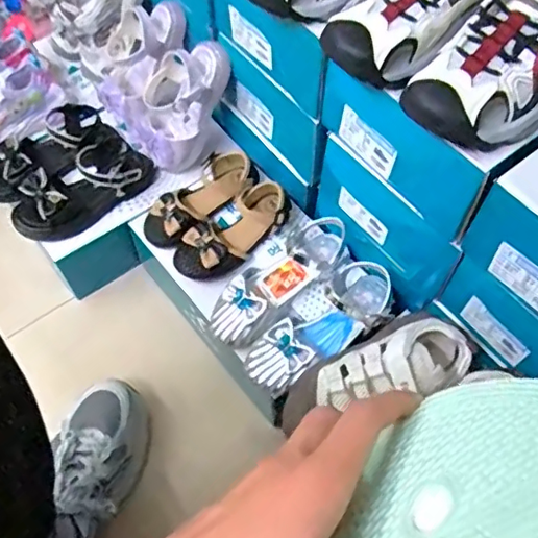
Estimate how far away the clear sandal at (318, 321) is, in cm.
69.7
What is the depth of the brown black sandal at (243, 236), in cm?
77.0
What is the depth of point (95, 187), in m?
0.79
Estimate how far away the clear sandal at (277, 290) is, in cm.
72.4
